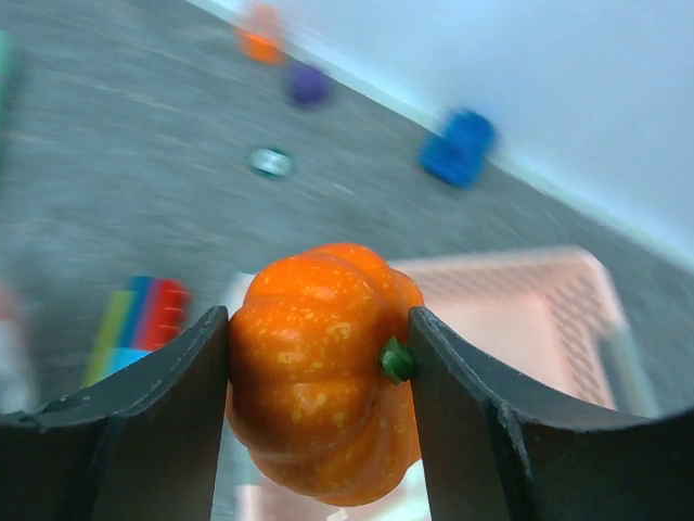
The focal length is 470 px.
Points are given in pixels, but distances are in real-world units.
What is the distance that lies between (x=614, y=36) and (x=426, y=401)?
398mm

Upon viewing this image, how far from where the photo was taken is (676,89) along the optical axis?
0.40 metres

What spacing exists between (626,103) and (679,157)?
0.236 ft

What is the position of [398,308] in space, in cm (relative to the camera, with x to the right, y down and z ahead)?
(1.6, 1.5, 14.7)

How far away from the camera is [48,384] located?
386 millimetres

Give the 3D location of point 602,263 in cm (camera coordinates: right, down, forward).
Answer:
(26.0, 0.3, 48.7)

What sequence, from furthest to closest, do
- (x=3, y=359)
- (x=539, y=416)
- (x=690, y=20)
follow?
(x=690, y=20), (x=3, y=359), (x=539, y=416)

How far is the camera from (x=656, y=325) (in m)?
0.46

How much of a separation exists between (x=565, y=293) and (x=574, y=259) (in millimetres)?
40

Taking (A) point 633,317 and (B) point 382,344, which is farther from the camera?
(A) point 633,317

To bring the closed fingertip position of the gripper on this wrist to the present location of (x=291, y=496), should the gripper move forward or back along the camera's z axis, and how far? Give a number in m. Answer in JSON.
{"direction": "forward", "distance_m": 0.217}

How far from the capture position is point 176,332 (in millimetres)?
402

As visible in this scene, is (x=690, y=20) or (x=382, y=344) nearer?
(x=382, y=344)

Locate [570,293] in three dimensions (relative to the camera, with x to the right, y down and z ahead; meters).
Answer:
(0.191, 0.028, 0.408)

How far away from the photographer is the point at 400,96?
1.807ft

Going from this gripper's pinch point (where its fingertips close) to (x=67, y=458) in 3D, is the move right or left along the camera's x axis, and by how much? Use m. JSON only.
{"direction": "left", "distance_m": 0.023}

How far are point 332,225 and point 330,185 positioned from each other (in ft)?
0.16

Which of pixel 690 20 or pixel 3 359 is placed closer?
pixel 3 359

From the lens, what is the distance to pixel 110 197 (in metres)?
0.47

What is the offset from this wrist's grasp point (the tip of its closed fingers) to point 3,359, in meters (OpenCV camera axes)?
(-0.205, 0.044, 0.130)

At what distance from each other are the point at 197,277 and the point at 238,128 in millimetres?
180

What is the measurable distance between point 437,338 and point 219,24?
0.59 m

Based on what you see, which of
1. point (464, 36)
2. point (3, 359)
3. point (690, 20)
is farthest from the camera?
point (464, 36)

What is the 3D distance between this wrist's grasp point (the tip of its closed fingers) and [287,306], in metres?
0.02

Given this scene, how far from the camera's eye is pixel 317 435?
120 millimetres

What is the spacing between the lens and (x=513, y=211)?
0.50 meters

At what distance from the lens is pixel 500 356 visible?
433 mm
